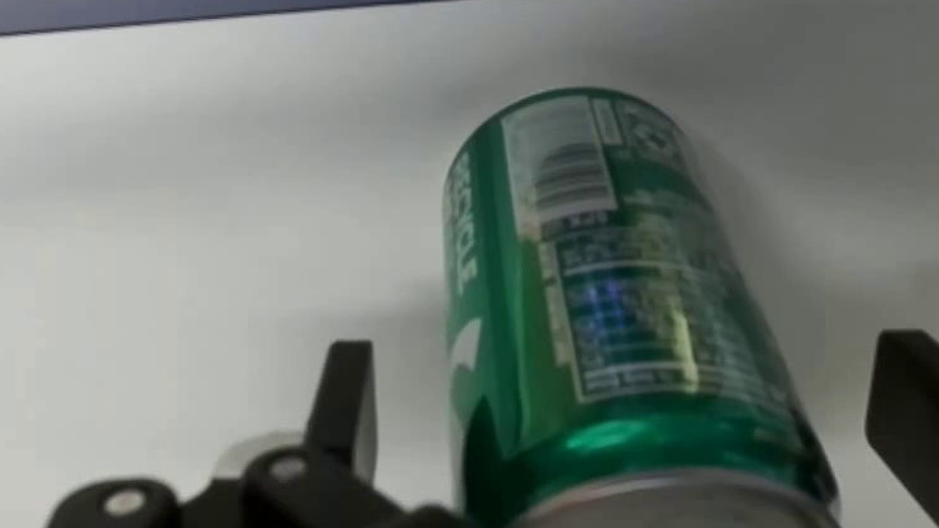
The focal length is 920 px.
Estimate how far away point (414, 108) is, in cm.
19.4
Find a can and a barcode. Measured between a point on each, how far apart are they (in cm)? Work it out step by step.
Can: pixel (639, 462), depth ≈ 12.1 cm
Barcode: pixel (556, 152), depth ≈ 17.0 cm
Gap across the image ≈ 4.7 cm
Depth gap = 17.0 − 12.1 = 4.9 cm
Total distance = √(gap across the image² + depth gap²) = √(4.7² + 4.9²) = 6.8 cm
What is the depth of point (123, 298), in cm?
22.0
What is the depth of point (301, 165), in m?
0.201
